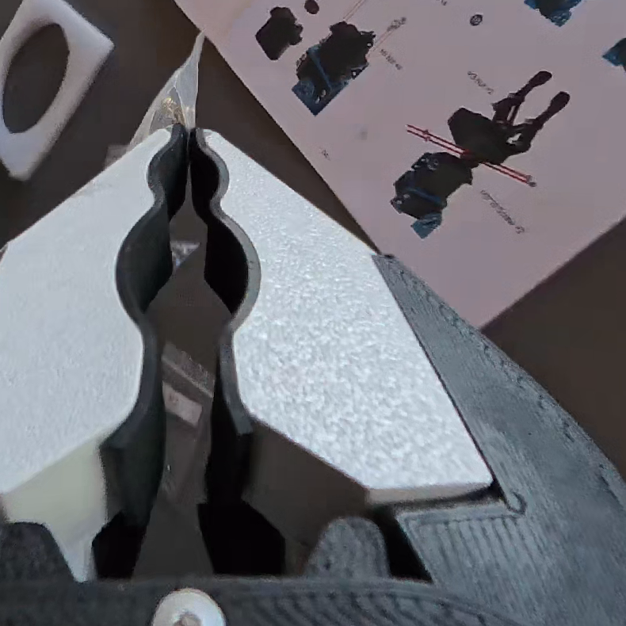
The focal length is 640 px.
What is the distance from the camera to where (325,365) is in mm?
82

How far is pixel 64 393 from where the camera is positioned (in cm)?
7.3

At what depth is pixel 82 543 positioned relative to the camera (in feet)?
0.259

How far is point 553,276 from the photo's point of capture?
0.826ft

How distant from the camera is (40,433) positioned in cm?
6.9

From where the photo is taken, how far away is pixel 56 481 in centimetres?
6.7

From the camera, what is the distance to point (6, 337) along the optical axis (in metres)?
0.078
